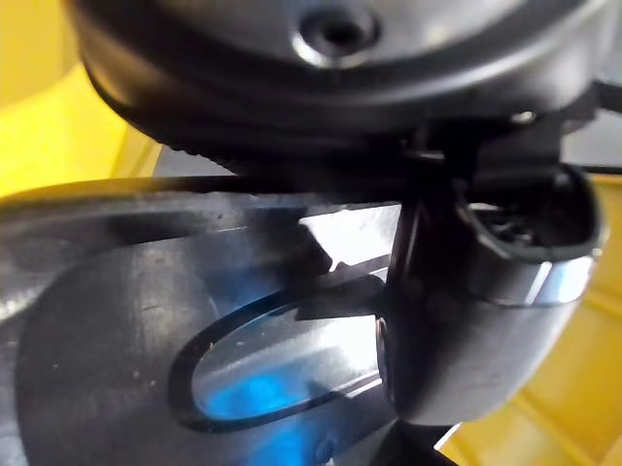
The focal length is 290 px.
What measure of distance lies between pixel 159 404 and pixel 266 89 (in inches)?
3.17

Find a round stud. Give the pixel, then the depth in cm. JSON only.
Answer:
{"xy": [335, 29], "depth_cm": 4.2}

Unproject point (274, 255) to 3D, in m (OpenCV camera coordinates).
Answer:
(-0.013, 0.002, 0.078)

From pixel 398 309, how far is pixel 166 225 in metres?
0.06

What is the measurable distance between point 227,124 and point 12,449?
0.277ft

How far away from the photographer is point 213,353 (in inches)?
3.13

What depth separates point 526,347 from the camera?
5.6 centimetres

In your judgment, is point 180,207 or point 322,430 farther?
point 322,430

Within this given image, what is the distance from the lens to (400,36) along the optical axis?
0.04m

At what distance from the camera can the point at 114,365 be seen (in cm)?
6.8

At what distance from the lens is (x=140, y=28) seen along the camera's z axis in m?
0.04

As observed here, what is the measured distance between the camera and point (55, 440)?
0.07m

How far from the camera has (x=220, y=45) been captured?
0.139 ft

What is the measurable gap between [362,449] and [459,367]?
0.09 metres

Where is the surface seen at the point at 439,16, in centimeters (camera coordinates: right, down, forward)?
(1.6, -3.1, 3.9)

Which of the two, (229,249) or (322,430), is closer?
(229,249)

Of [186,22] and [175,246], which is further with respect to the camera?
[175,246]

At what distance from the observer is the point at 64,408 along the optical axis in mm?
64
